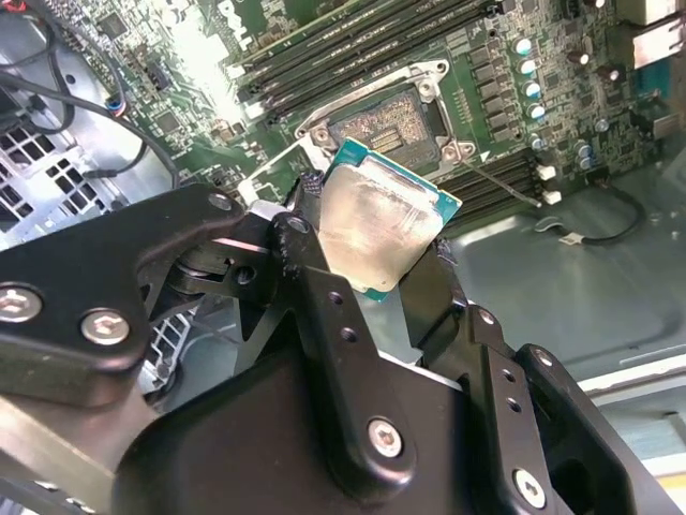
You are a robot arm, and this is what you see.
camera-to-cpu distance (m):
0.14
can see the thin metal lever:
Yes.
